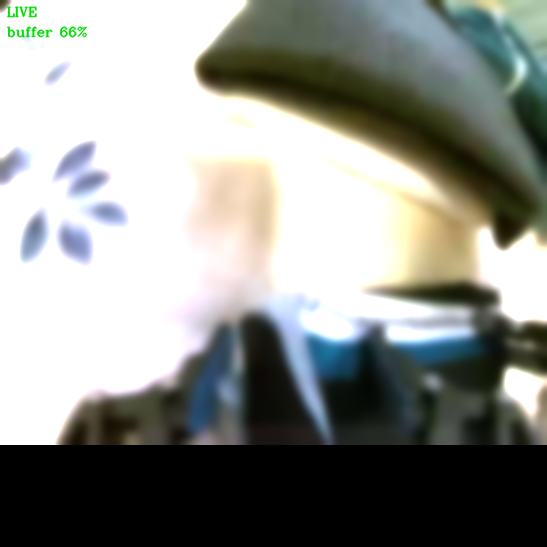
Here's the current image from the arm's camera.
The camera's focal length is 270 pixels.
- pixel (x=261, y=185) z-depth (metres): 0.121
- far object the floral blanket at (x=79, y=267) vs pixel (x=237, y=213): pixel (x=237, y=213)
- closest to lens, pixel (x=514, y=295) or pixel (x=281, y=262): pixel (x=281, y=262)
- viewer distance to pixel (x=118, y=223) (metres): 0.087
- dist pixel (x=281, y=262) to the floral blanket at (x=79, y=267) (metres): 0.083
